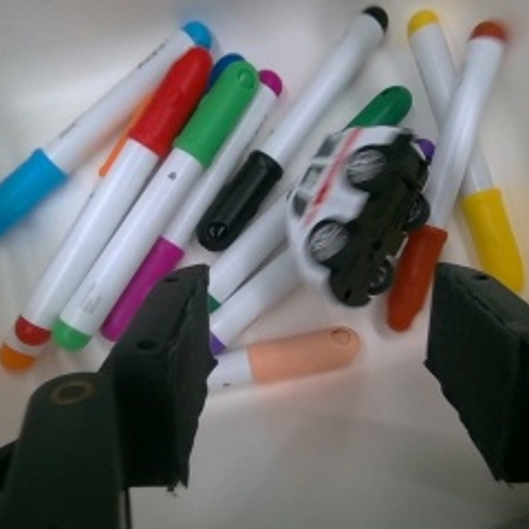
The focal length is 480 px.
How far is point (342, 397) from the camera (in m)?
0.213
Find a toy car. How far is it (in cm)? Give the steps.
Location: (355, 201)
Endpoints: (316, 283), (401, 129)
Apparent span = sqrt((401 - 316)^2 + (283 - 129)^2) = 176 px
True span: about 6.2 cm
Distance from the camera = focal length * true span / apparent span = 480 * 6.2 / 176 = 16.9 cm
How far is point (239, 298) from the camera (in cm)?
21.1
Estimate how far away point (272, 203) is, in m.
0.219
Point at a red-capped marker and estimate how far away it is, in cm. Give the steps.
Location: (181, 91)
Endpoints: (7, 367), (205, 51)
Apparent span = sqrt((205 - 7)^2 + (367 - 51)^2) = 373 px
True span: about 16.1 cm
Distance from the camera = focal length * true span / apparent span = 480 * 16.1 / 373 = 20.7 cm
